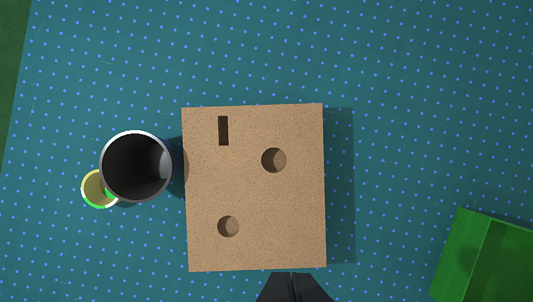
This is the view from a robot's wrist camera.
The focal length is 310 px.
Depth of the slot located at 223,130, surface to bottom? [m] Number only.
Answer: 0.020
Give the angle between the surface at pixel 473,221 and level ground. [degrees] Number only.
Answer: 90
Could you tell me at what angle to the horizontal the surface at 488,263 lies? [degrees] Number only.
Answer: 0
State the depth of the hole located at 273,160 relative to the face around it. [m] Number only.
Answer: 0.021
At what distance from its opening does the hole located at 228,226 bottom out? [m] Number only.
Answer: 0.013
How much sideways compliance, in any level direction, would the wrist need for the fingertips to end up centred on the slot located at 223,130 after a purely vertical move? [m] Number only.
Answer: 0.101
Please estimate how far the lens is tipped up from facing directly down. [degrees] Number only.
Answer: 3
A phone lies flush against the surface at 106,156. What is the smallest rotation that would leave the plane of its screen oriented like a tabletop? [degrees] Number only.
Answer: 81
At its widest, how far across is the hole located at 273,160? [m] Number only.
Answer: 0.028
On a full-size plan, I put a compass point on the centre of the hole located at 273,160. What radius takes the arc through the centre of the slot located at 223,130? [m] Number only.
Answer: 0.064
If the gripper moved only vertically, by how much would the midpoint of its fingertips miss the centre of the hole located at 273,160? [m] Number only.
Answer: 0.051
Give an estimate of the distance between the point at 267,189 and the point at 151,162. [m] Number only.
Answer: 0.160
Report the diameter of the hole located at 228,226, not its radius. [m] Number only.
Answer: 0.025
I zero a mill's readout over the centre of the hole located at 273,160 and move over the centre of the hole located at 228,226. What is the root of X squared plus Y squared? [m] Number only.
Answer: 0.089
